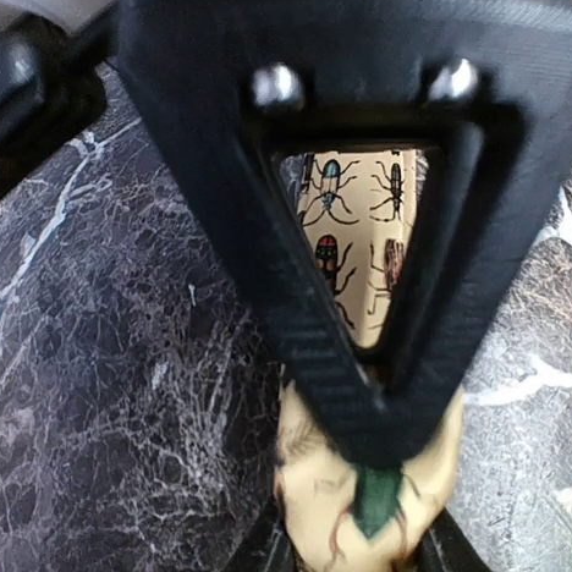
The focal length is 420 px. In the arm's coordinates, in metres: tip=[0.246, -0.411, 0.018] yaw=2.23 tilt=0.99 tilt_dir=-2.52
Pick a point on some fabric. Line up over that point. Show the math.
Fabric: pixel (356, 517)
Spot straight below the gripper: (354, 502)
Offset right in the picture ≈ -0.001 m
Offset up in the picture ≈ -0.004 m
Picture right, in the arm's axes = (cos(yaw), sin(yaw)) = (cos(2.23), sin(2.23)) = (-0.612, 0.790)
Picture up, in the arm's axes = (-sin(yaw), cos(yaw)) = (-0.790, -0.612)
Move = offset right × picture right + offset up × picture up = -0.001 × (-0.612, 0.790) + (-0.004) × (-0.790, -0.612) = (0.004, 0.002) m
New position = tip + move = (0.246, -0.411) + (0.004, 0.002) = (0.250, -0.409) m
Distance to move = √(0.004² + 0.002²) = 0.004 m
Lined up already (within 0.02 m)? 0.004 < 0.02, so yes
